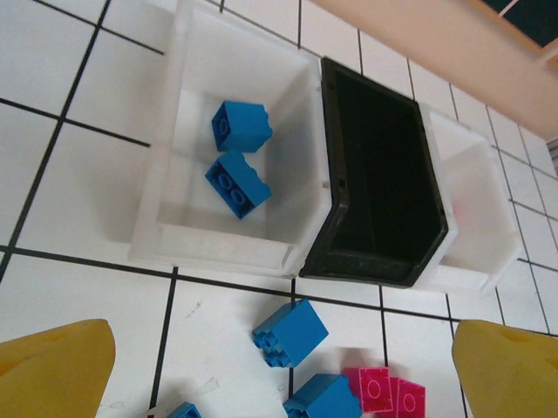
### the white bin at [220, 60] relative to the jaws, all three axes please
(in mm)
49 millimetres left, then 58 millimetres up, then 231 millimetres forward

### How far ahead of your fingertips is the blue brick at [235, 180], counting only the way the gripper faces? (in mm)
Around 176 millimetres

### How far is the blue lego at [293, 331] from me, looking through this camera? (in mm)
Around 243 millimetres

### Which side would I find the blue brick at [235, 180] on relative to my fingers, left or right?
Left

### Estimate the left/right move needed to align the gripper with the blue lego at [293, 331]. (in mm)
9 millimetres right

